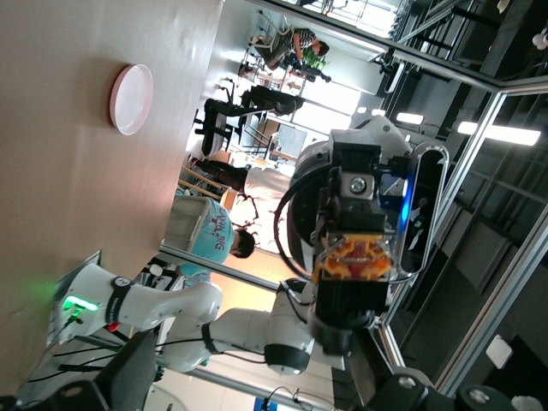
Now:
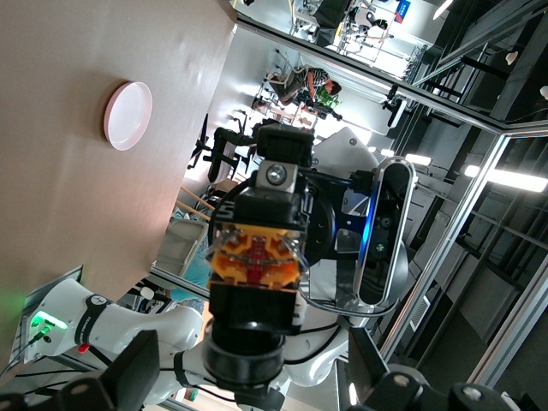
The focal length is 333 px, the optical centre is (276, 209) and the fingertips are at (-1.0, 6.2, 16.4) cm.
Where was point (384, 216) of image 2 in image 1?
[421, 196]
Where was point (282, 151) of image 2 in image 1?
[356, 162]
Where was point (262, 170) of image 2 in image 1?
[345, 182]
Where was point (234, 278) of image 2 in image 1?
[341, 274]
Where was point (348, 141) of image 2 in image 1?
[382, 128]
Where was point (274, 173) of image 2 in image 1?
[355, 184]
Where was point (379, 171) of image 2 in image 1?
[416, 157]
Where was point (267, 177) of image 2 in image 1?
[350, 188]
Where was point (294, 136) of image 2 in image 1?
[365, 148]
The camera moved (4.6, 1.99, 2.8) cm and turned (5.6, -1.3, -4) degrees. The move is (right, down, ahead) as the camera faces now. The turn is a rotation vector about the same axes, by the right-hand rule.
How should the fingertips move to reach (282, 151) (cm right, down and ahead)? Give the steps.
In image 1: (356, 162)
Lens distortion: small
With the camera's turn undone = (356, 162) rotated by (-5.6, 1.3, 4) degrees = (365, 201)
Shift in x = 365 - 282 = 83 px
Pixels from centre = 365 - 276 = 89 px
Depth = (focal length * move right - pixels from centre * move ahead) / shift = (333 * 4.6 - 89 * 2.8) / 83 = (1531.8 - 249.2) / 83 = 1282.6 / 83 = 15.5 cm
Right of the camera = (x - centre x) * depth / focal length = (282 - 276) * 15.5 / 333 = 0.3 cm
Down from the camera = (y - centre y) * depth / focal length = (151 - 209) * 15.5 / 333 = -2.7 cm
Offset = (right, down, depth) - fingertips = (0.3, -2.7, 15.5) - (-1.0, 6.2, 16.4) = (1.3, -8.9, -0.9) cm
Between the fingers? no
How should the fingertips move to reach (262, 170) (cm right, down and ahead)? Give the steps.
In image 1: (345, 182)
Lens distortion: small
With the camera's turn undone = (345, 182) rotated by (-5.6, 1.3, 4) degrees = (353, 220)
Shift in x = 353 - 262 = 91 px
Pixels from centre = 353 - 276 = 77 px
Depth = (focal length * move right - pixels from centre * move ahead) / shift = (333 * 4.6 - 77 * 2.8) / 91 = (1531.8 - 215.6) / 91 = 1316.2 / 91 = 14.5 cm
Right of the camera = (x - centre x) * depth / focal length = (262 - 276) * 14.5 / 333 = -0.6 cm
Down from the camera = (y - centre y) * depth / focal length = (170 - 209) * 14.5 / 333 = -1.7 cm
Offset = (right, down, depth) - fingertips = (-0.6, -1.7, 14.5) - (-1.0, 6.2, 16.4) = (0.4, -7.9, -1.9) cm
Between the fingers? no
